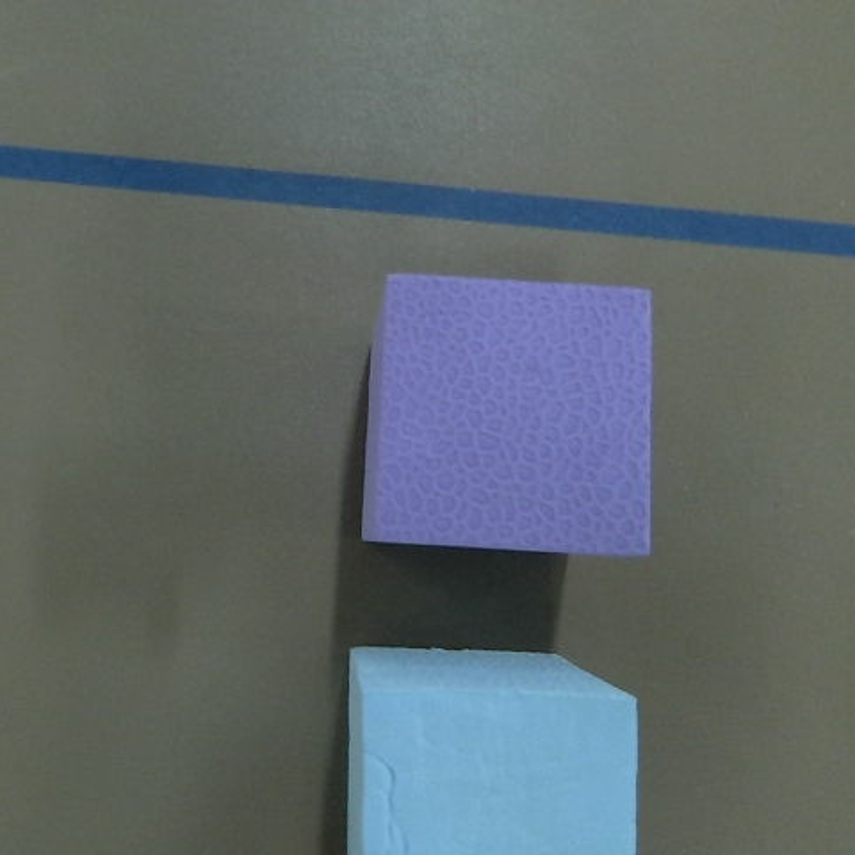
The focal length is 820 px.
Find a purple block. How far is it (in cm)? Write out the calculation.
Pixel: (506, 412)
Edge pixels: (505, 548), (520, 281)
Size in pixels = sqrt((520 - 505)^2 + (548 - 281)^2) = 267 px
True size: about 6.0 cm
Distance = focal length * true size / size in pixels = 820 * 6.0 / 267 = 18.4 cm
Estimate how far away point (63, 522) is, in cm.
24.1
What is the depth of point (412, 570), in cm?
23.9
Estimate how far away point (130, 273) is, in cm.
25.0
